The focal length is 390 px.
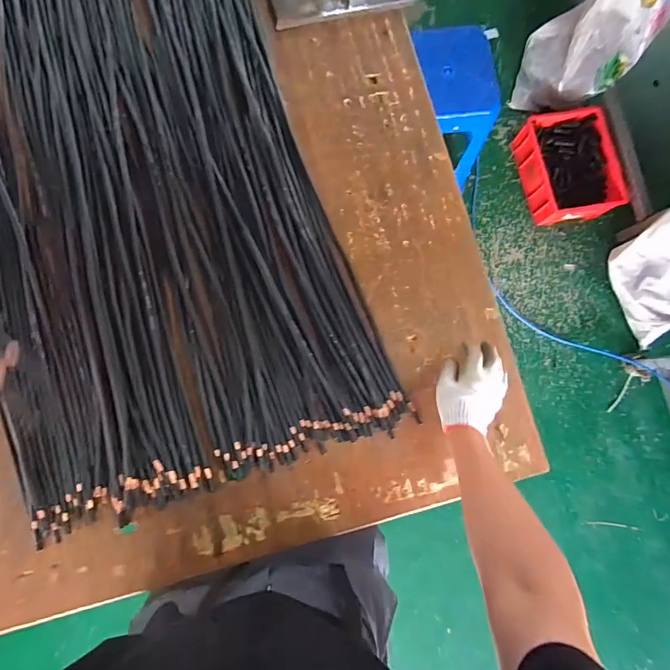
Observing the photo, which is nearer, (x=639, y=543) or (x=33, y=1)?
(x=33, y=1)

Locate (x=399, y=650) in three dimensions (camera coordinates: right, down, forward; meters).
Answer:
(0.218, 1.071, 1.343)

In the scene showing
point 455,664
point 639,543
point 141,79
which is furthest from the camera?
point 639,543

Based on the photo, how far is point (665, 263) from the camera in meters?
1.32

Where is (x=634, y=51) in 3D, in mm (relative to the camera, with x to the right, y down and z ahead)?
(1080, -1026, 1380)

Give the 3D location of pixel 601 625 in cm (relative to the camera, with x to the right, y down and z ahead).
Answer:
(101.9, 110.6, 151.3)

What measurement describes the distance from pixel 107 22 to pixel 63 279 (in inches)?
20.84

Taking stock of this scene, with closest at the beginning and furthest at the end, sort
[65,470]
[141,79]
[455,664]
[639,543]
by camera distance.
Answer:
[65,470] → [141,79] → [455,664] → [639,543]

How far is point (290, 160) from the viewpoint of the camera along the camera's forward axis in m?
0.73

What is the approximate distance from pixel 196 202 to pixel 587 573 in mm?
1900

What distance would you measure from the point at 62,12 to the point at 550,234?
1.62 metres

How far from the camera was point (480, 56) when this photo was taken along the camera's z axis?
1057 mm

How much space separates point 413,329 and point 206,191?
1.546 ft

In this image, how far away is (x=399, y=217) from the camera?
75.6 cm

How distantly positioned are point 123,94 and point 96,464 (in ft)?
2.29

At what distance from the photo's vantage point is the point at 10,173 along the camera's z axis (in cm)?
72.6

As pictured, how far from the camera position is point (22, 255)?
70.9 centimetres

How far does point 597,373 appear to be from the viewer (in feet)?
4.94

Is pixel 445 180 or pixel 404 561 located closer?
pixel 445 180

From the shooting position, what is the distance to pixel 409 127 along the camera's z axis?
0.77m

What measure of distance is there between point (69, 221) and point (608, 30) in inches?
70.35

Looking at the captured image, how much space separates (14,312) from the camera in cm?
69.7

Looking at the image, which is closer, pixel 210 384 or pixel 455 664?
pixel 210 384
